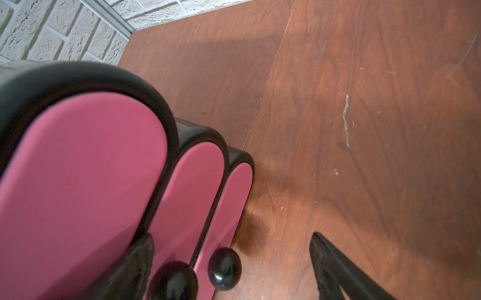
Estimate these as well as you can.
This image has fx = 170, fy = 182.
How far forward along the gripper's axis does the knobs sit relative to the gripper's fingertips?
0.019 m
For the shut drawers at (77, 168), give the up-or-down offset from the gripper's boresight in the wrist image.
up: 0.055 m
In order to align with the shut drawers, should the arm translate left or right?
left
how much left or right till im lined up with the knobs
left: 0.006 m
